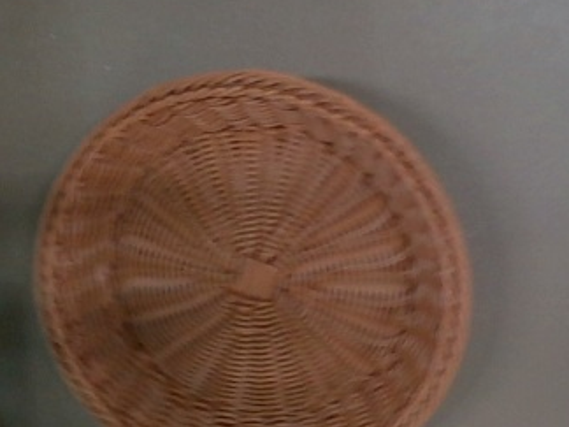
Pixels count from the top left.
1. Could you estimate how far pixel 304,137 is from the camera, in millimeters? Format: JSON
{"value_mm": 470}
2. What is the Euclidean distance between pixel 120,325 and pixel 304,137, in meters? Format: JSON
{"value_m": 0.197}
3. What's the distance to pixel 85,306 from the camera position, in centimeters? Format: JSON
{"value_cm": 50.2}
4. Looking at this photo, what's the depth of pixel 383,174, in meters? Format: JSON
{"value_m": 0.446}
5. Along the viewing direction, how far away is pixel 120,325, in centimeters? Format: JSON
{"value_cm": 52.2}
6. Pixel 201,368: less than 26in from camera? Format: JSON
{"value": true}
